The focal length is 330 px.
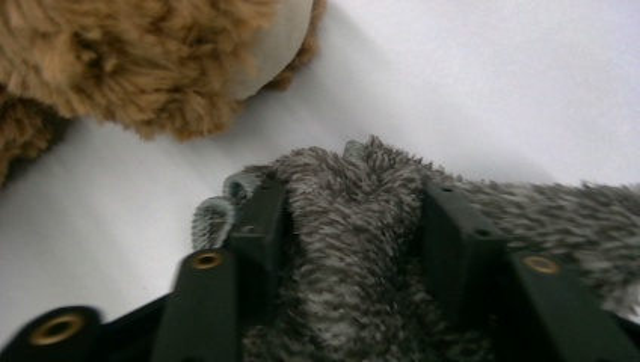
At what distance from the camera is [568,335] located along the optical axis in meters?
0.048

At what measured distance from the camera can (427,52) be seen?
13.3 cm

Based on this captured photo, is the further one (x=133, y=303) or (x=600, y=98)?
(x=600, y=98)

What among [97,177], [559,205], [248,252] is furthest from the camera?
[97,177]

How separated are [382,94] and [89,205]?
11.4cm

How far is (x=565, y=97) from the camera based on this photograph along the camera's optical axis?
0.129 metres

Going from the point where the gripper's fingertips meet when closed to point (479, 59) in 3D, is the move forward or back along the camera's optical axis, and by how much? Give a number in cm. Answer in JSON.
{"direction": "forward", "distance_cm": 2.1}

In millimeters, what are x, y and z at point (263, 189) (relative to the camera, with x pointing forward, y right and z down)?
(89, -15, 2)

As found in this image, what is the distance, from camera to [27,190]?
114 millimetres

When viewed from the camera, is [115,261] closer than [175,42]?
No

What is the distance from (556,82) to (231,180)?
13.2cm

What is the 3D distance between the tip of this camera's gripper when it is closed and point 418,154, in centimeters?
3.2

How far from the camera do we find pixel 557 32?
0.451 ft

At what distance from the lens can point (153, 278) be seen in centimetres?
10.7

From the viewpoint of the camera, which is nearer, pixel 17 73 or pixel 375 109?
pixel 17 73

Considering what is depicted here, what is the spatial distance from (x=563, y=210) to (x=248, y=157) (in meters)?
0.100

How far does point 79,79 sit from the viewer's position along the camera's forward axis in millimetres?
72

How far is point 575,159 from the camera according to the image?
4.80 inches

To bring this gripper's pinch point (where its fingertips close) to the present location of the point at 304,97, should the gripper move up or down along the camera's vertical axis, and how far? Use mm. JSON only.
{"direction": "up", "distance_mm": 39}

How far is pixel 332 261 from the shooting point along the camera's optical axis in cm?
8.0

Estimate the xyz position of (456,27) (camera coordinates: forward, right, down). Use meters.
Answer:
(0.137, 0.058, -0.064)

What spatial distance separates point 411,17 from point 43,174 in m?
0.154

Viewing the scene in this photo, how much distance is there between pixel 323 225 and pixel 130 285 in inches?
2.74

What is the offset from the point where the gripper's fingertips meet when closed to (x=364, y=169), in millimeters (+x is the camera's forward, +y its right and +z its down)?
(-14, 5, -10)

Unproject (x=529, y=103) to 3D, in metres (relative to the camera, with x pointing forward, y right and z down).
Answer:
(0.128, 0.082, -0.031)

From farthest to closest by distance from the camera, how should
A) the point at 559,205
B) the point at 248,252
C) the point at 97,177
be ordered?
the point at 97,177 → the point at 559,205 → the point at 248,252

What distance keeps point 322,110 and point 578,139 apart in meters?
0.098
